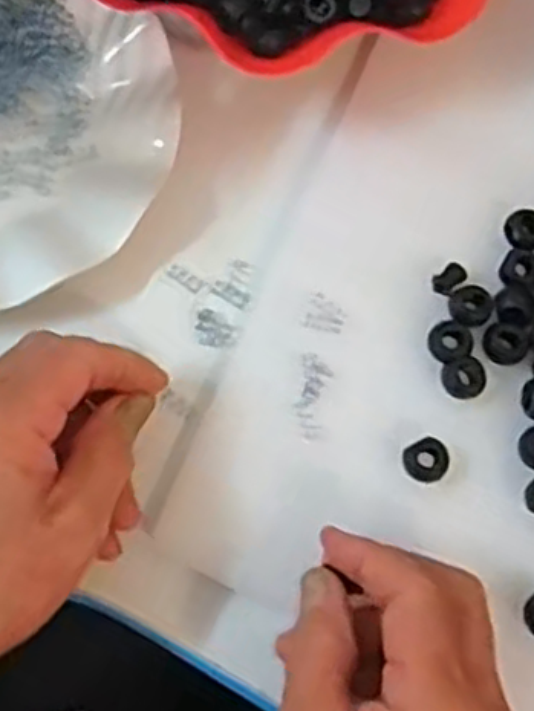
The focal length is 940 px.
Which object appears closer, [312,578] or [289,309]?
[312,578]

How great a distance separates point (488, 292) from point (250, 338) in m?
0.102

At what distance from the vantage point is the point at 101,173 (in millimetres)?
410

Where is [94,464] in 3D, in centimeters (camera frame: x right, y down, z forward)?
(-6.1, 3.8, 33.2)

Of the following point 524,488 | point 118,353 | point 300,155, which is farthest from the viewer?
point 300,155

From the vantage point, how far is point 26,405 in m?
0.311

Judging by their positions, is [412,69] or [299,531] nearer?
[299,531]

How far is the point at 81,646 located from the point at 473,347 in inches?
10.22

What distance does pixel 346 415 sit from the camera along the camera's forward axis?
0.387m

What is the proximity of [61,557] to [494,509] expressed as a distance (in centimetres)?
17.1

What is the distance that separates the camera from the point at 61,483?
32.3cm

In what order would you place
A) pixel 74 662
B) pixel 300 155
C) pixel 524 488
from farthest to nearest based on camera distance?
1. pixel 74 662
2. pixel 300 155
3. pixel 524 488

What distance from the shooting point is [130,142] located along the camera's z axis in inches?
16.13

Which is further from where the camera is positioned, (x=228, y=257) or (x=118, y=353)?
(x=228, y=257)

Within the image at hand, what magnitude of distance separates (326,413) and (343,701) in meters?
0.111

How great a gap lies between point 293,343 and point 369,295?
39mm

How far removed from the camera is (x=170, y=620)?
370 mm

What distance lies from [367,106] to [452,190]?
0.181 feet

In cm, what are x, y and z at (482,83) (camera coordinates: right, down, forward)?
(10.0, -12.7, 43.6)

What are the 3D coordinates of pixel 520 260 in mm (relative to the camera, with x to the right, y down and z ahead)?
(107, -41, 408)

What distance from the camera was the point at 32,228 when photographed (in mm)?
403

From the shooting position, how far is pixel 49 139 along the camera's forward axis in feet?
1.357

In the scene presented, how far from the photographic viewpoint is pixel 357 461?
1.260ft
